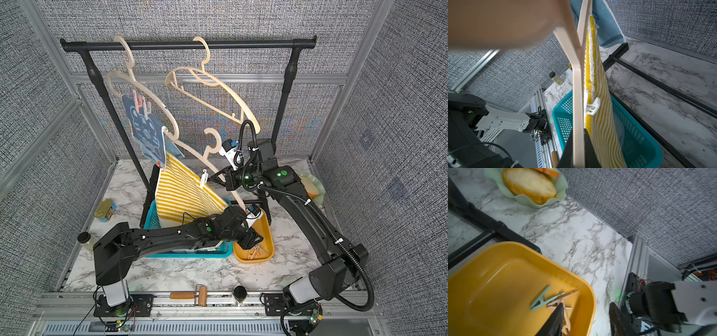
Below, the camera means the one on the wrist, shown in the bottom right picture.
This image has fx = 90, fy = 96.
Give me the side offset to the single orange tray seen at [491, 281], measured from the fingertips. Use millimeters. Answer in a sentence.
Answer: The lateral offset of the single orange tray seen at [491, 281] from the gripper fingertips is 198 mm to the left.
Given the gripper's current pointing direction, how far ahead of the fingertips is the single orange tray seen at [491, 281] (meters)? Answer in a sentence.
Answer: The remaining forward travel before the fingers are even with the single orange tray seen at [491, 281] is 0.089 m.
